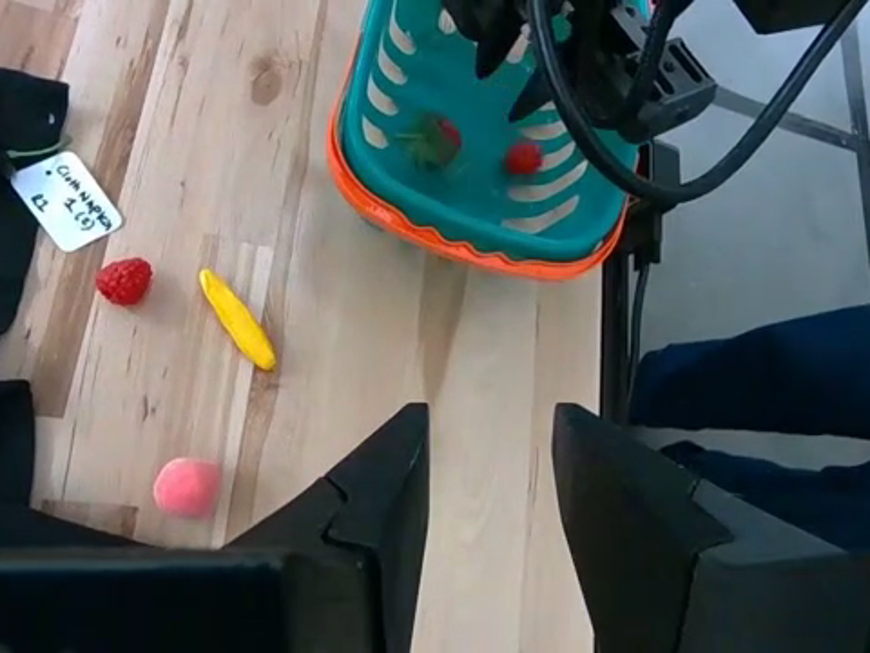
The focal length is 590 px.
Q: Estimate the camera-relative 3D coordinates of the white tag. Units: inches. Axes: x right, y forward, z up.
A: (-8.1, 12.6, 2.7)
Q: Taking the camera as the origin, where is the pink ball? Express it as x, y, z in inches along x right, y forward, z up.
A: (-5.2, 11.7, -2.9)
